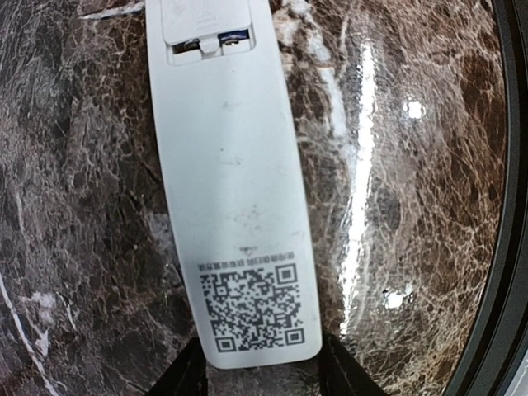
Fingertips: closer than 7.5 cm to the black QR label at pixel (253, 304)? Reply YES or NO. YES
